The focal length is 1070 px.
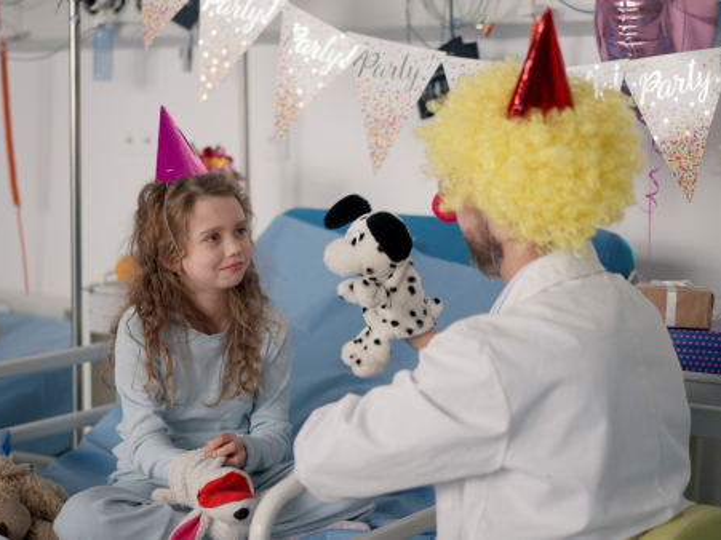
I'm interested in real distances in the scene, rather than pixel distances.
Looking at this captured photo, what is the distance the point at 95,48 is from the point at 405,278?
2.22 metres

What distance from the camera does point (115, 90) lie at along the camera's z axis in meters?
3.36

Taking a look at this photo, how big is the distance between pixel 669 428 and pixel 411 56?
1167 millimetres

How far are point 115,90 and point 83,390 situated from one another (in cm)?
94

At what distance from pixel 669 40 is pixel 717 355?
610 mm

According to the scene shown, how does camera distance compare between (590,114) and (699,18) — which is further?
(699,18)

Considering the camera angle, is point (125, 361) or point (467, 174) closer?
point (467, 174)

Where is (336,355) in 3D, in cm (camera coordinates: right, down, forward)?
(-5, 18, 231)

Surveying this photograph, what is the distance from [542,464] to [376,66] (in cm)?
127

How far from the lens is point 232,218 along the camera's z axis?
190cm

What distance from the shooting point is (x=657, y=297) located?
2043 mm

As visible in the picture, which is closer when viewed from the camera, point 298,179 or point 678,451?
point 678,451

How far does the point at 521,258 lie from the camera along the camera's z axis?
1.27 m

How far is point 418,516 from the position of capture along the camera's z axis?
153 cm

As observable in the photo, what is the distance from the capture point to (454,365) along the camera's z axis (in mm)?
1121

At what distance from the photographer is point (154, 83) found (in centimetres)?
327

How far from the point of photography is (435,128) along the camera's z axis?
52.9 inches

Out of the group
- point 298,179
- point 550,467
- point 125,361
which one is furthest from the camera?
point 298,179

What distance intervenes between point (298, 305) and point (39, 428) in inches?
24.8

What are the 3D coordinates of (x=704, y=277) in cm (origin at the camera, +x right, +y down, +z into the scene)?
(77, 2, 241)

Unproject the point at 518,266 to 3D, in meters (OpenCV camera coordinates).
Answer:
(0.19, 0.00, 1.28)

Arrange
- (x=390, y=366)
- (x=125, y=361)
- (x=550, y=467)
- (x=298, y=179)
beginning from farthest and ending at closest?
(x=298, y=179) → (x=390, y=366) → (x=125, y=361) → (x=550, y=467)

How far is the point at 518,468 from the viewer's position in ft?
3.78
